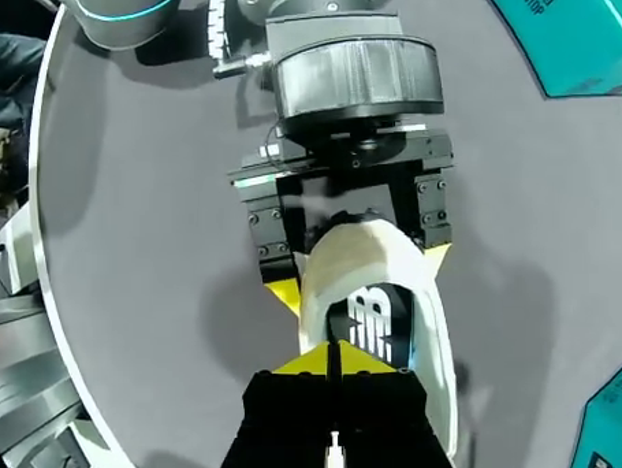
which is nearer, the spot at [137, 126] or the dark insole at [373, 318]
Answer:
the dark insole at [373, 318]
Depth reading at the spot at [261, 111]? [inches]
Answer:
9.1 inches
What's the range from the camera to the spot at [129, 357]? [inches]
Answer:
9.4 inches
